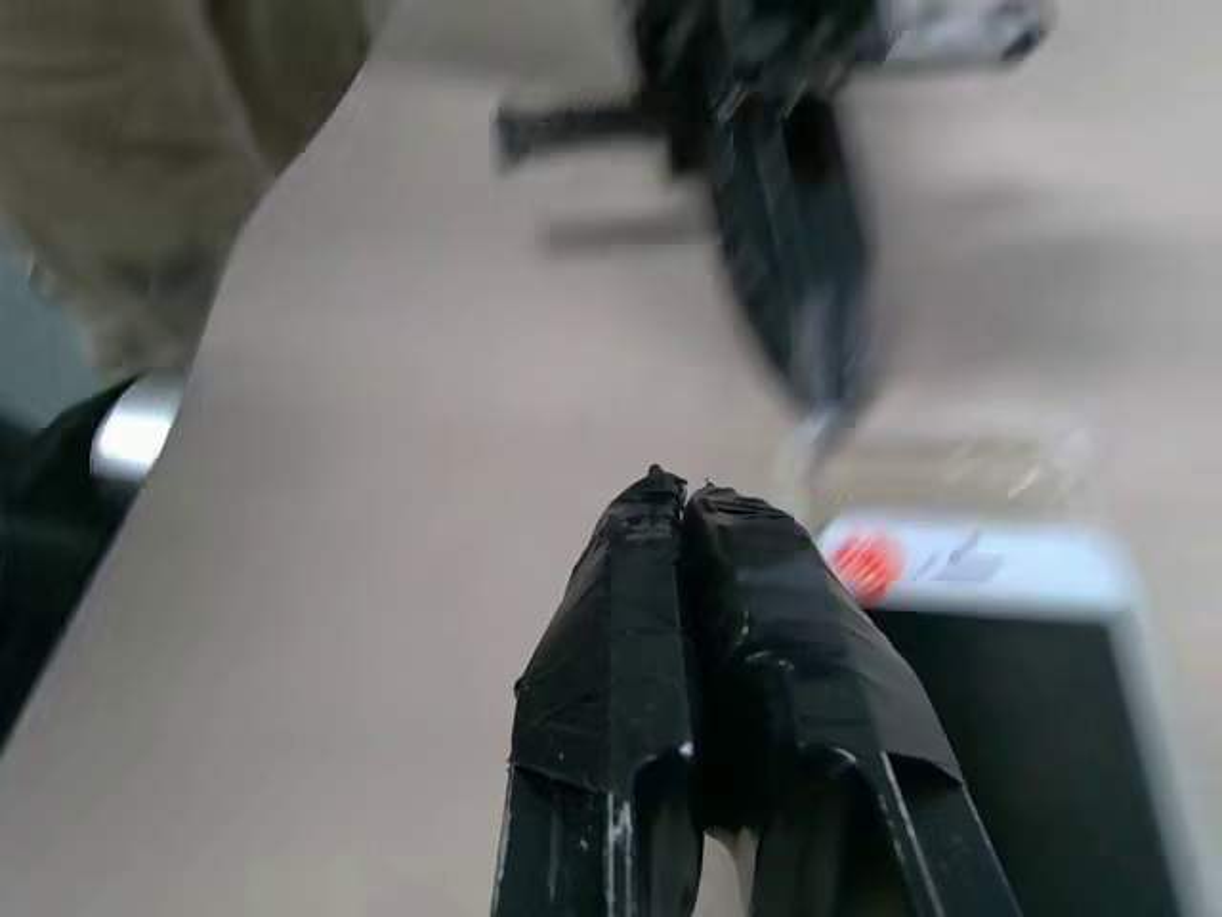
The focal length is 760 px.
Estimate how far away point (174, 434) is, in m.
0.18
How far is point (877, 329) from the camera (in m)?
0.17
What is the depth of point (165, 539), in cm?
16.9
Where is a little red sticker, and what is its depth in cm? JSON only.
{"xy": [867, 562], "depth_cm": 14.1}
